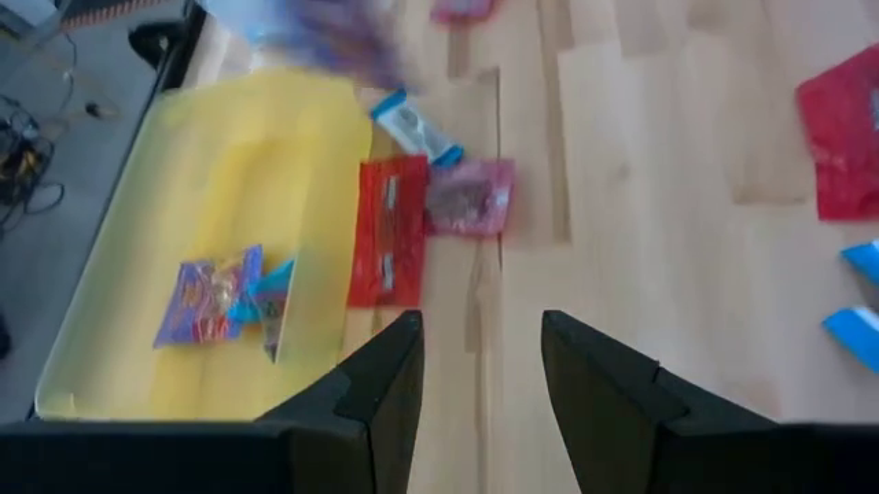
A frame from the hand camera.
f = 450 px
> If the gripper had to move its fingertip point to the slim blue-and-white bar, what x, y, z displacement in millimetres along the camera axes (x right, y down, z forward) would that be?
-35, -110, 222
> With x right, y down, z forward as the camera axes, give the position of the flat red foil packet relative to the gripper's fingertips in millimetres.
-48, -34, 193
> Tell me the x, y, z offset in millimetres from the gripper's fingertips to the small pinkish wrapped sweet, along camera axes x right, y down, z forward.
7, -55, 185
